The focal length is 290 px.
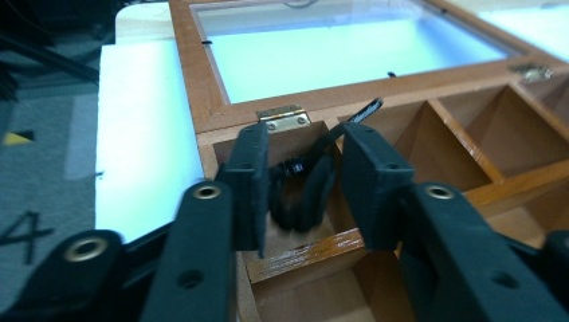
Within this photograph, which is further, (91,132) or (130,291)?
(91,132)

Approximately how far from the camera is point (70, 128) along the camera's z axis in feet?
3.446

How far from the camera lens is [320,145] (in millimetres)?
149

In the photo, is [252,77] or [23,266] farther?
[23,266]

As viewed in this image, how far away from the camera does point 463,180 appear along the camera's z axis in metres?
0.154

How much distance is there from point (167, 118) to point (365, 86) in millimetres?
139

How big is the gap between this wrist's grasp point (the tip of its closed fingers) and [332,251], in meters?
0.042

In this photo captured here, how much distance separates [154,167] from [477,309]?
182 mm

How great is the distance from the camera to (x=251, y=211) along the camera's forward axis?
3.26 inches

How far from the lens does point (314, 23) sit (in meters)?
0.275

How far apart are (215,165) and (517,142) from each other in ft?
0.616

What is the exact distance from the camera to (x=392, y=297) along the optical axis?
0.123 m

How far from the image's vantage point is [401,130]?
0.183 metres

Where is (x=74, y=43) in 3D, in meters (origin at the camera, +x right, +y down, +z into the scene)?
(-0.916, -0.514, 1.259)

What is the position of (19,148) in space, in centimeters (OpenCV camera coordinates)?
(-90.0, -4.5, 98.1)

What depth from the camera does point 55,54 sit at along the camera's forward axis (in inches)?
42.68

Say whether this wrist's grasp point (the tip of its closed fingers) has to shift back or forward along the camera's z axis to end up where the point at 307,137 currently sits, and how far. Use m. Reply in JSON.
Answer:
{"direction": "forward", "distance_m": 0.048}

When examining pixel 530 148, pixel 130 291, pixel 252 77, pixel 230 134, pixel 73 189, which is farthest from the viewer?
pixel 73 189

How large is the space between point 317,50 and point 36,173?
1076mm

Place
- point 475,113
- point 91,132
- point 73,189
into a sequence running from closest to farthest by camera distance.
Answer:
point 475,113 < point 73,189 < point 91,132

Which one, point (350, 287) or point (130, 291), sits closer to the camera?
point (130, 291)

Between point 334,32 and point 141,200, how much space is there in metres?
0.223

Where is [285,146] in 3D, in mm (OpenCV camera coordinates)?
(0, -8, 154)

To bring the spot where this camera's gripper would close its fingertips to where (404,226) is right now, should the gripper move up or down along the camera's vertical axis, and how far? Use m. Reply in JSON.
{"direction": "down", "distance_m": 0.022}

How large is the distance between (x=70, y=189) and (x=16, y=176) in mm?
183

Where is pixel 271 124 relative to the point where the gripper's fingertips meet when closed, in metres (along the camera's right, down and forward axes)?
(-0.011, -0.014, 0.040)

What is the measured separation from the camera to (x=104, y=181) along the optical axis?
0.177 m
